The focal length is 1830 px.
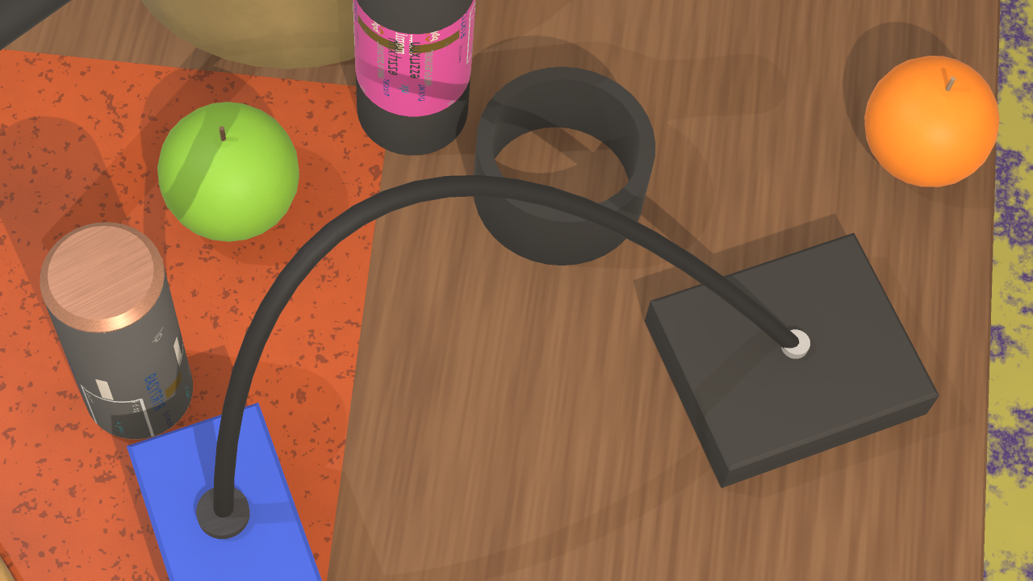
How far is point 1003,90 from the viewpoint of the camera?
6.734 feet

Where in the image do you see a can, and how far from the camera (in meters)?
(119,328), 0.780 meters

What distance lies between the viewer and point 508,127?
965 millimetres

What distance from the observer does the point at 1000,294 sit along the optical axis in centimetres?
194.0

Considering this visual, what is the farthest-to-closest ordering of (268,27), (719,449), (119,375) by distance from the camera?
(268,27), (719,449), (119,375)

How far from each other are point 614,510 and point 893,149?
0.784ft

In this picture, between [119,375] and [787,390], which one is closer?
[119,375]

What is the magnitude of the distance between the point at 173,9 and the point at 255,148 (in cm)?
12.2

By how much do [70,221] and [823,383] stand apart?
1.289 feet

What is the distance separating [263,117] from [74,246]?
155 millimetres

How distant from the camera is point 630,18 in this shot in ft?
3.36

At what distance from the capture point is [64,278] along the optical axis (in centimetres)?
78.5

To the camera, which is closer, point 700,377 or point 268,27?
point 700,377

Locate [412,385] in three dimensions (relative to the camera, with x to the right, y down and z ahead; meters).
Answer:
(-0.052, 0.048, 0.918)

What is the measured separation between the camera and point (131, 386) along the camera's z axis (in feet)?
2.74

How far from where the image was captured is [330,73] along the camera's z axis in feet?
3.27

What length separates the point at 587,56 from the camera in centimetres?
101.0

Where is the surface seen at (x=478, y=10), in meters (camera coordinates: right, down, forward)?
(-0.021, -0.156, 1.019)
